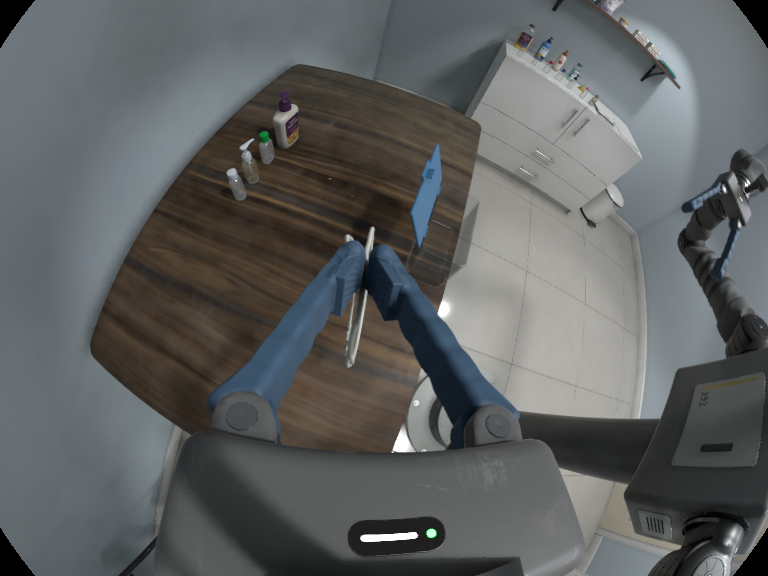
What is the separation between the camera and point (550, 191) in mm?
1704

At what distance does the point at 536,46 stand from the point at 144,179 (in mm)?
2142

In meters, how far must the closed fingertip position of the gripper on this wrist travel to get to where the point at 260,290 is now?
0.399

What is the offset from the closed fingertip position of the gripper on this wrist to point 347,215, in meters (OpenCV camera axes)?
(-0.068, -0.145, 0.409)

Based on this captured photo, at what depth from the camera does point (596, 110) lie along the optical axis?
104.6 cm

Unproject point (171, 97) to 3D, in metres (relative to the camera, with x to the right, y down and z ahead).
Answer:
(-0.492, -0.441, 0.382)

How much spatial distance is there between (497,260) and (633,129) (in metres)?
1.624

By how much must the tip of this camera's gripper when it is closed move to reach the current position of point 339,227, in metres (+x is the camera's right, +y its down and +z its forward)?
(-0.084, -0.115, 0.397)

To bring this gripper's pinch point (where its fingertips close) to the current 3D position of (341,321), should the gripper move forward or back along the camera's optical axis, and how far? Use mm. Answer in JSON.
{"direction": "forward", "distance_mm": 338}

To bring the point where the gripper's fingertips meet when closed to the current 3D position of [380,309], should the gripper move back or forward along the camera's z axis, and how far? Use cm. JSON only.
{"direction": "back", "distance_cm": 2.1}

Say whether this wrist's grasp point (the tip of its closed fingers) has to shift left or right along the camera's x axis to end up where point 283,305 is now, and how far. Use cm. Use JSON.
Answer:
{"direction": "left", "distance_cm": 18.1}

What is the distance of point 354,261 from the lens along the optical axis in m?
0.149

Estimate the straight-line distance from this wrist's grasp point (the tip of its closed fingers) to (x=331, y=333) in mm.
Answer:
354

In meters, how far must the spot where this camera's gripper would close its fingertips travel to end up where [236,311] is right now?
0.414

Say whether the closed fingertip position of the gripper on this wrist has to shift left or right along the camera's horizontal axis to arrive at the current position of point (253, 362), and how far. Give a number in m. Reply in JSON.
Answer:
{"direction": "left", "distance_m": 0.031}

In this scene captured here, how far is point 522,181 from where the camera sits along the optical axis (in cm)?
179.5

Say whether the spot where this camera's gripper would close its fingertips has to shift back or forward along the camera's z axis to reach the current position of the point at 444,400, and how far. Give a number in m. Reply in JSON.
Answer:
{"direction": "back", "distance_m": 0.074}

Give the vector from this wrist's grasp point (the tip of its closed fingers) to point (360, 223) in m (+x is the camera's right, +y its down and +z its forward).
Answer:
(-0.039, -0.126, 0.409)

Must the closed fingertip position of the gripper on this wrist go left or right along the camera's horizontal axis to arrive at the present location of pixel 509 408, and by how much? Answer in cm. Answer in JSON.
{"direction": "right", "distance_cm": 5.7}

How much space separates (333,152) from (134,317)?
2.055 ft
